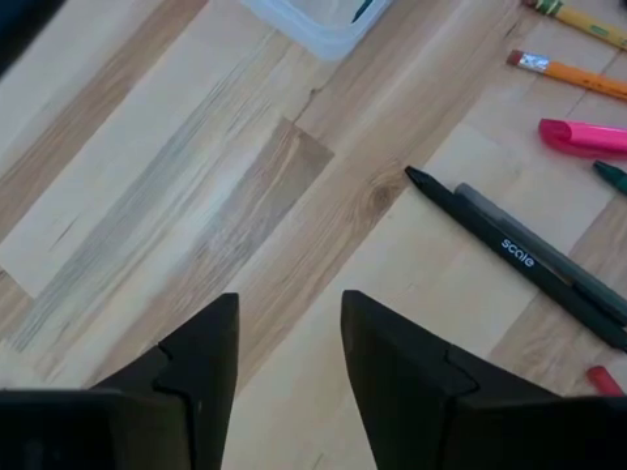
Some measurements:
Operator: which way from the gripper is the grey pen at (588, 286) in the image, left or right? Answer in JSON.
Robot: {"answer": "right"}
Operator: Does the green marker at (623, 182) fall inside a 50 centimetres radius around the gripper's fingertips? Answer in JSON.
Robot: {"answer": true}
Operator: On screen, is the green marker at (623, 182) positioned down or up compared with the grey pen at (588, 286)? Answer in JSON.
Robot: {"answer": "up"}
